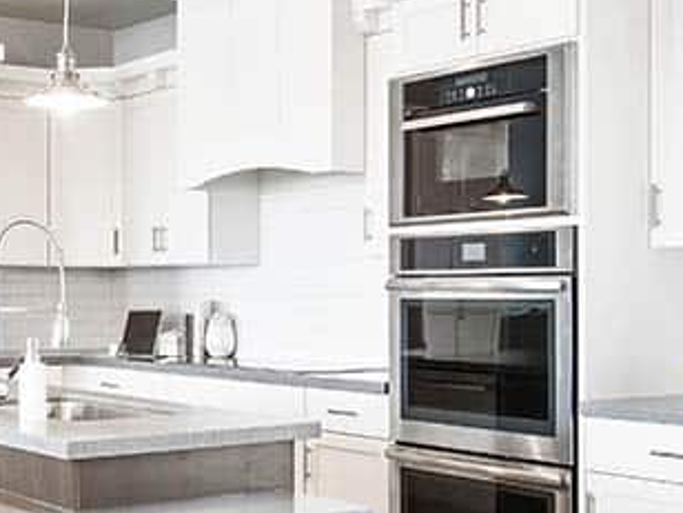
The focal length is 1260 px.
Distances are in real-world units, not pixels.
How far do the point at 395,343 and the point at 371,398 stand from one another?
11.2 inches

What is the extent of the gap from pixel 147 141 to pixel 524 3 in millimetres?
2811

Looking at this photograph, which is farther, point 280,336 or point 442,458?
point 280,336

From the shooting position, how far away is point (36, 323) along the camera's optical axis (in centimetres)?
675

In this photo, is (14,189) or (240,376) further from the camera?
(14,189)

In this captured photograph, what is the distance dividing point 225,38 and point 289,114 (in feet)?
1.95

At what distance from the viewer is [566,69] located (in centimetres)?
406

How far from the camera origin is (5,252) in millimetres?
6564

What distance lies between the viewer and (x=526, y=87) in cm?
415

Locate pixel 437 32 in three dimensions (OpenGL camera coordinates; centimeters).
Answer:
(32, 77, -447)

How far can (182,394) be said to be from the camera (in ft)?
18.3

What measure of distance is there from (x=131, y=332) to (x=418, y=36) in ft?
9.15

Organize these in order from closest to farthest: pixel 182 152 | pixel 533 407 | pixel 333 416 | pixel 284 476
pixel 284 476 → pixel 533 407 → pixel 333 416 → pixel 182 152

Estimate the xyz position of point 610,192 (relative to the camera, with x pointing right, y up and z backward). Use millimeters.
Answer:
(810, 195, -4097)

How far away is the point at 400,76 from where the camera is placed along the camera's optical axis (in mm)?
4579

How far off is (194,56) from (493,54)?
184cm

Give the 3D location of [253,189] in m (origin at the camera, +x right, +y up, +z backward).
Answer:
(-0.43, 0.32, -6.07)

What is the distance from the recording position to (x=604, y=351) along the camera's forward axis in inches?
160

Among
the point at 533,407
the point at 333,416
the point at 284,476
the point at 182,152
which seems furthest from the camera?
the point at 182,152

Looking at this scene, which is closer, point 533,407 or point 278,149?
point 533,407

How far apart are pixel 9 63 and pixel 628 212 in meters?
3.92

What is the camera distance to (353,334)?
18.2 feet

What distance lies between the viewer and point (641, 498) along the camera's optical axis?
3.85 meters
